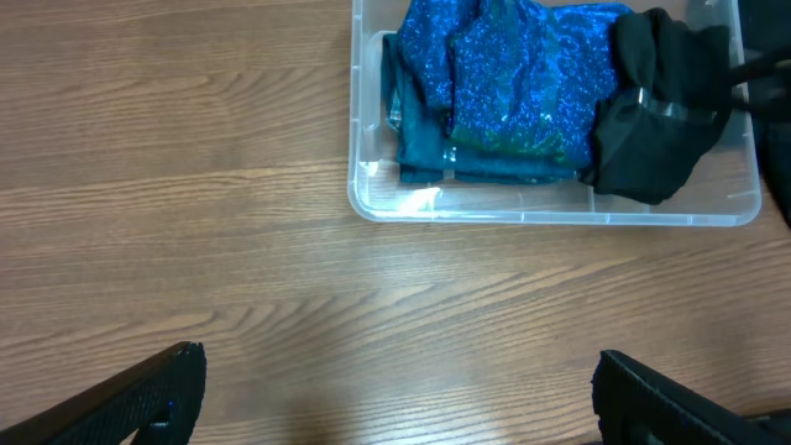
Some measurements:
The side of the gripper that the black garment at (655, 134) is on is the right.
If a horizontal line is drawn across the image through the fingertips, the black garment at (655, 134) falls above it.
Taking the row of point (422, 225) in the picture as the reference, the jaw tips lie below it.
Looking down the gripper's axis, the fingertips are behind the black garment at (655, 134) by 326 mm.
